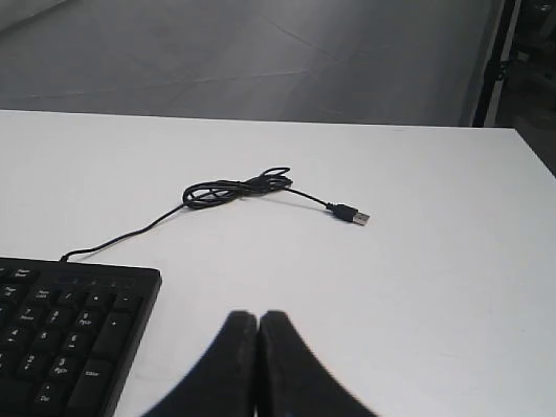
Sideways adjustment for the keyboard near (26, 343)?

About 0.140m to the left, I think.

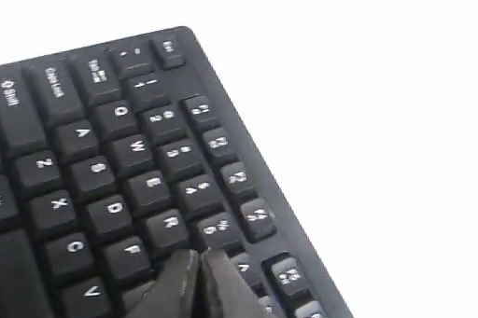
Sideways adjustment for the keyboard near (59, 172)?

About 0.054m to the left, I think.

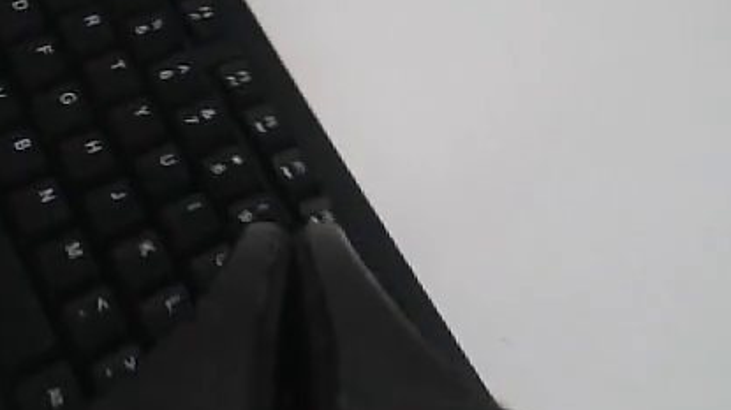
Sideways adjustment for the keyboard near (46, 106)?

About 0.073m to the left, I think.

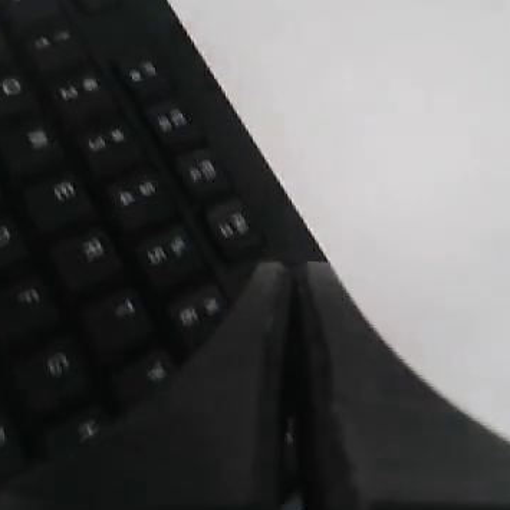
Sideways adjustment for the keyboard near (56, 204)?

About 0.061m to the left, I think.

